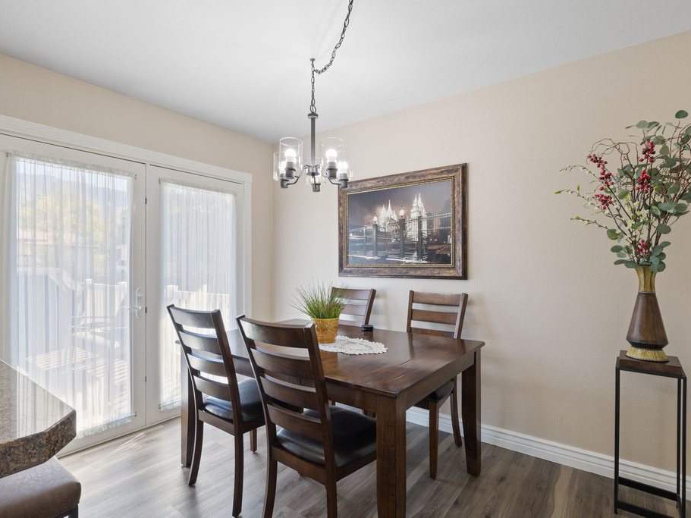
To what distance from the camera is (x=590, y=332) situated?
2.39 metres

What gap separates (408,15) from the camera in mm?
2016

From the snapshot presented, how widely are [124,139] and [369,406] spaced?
8.61ft

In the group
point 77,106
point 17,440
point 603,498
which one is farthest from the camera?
point 77,106

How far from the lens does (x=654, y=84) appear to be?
222 centimetres

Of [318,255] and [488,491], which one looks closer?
[488,491]

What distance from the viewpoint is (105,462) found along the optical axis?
2442mm

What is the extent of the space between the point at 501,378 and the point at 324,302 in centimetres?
140

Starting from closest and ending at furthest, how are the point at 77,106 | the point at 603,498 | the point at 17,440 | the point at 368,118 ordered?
the point at 17,440, the point at 603,498, the point at 77,106, the point at 368,118

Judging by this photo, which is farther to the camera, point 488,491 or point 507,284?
point 507,284

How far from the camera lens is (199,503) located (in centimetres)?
204

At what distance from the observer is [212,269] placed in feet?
11.4

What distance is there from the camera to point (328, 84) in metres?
2.76

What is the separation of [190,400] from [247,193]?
2.08 m

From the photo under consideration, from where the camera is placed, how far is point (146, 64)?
2.44 m

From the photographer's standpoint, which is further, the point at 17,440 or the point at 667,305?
the point at 667,305

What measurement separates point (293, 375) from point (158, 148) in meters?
2.38

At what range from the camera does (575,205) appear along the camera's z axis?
2.42 meters

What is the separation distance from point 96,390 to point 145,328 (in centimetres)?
51

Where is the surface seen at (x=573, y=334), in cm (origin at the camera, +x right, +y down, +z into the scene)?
(142, 47, 245)

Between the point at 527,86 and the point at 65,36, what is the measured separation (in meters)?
2.80

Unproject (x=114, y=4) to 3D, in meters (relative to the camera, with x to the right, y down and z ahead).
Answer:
(-1.13, -1.25, 1.90)

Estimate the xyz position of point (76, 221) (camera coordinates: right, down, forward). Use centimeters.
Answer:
(-180, -25, 259)
